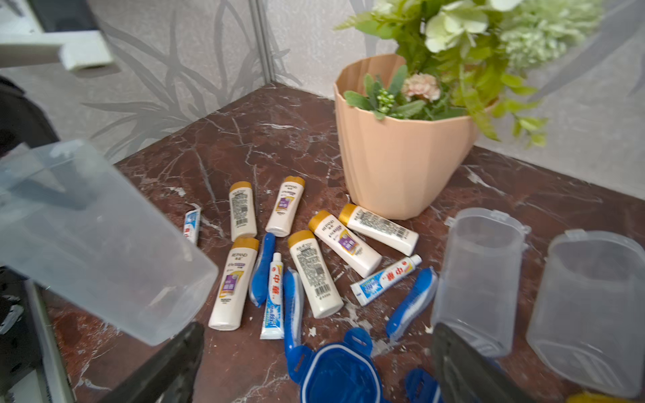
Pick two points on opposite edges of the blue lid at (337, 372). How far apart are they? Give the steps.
Physical span ≈ 8.5 cm
Opposite edges: (298, 383), (373, 364)
Apparent span = √((373 - 298)² + (383 - 364)²) = 77 px
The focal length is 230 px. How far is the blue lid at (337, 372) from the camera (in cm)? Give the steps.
Depth = focal length × physical span / apparent span = 230 × 8.5 / 77 = 25.4 cm
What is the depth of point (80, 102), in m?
0.506
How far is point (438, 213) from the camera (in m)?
0.387
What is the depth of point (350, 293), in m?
0.311
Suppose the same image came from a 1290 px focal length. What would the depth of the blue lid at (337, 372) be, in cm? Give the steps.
Depth = focal length × physical span / apparent span = 1290 × 8.5 / 77 = 142.4 cm
